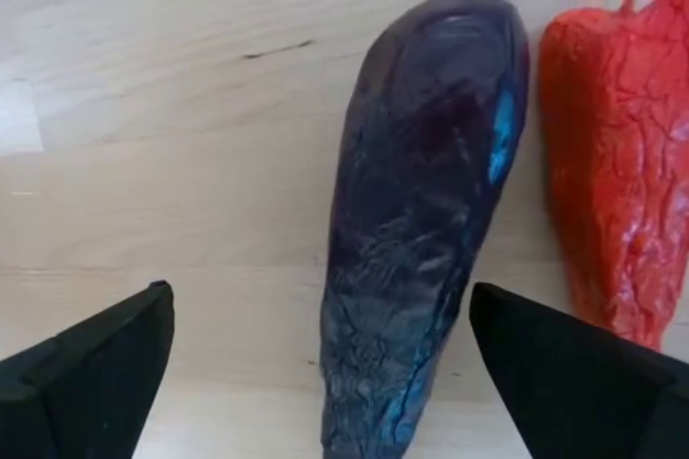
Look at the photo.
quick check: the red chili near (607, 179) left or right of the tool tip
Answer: right
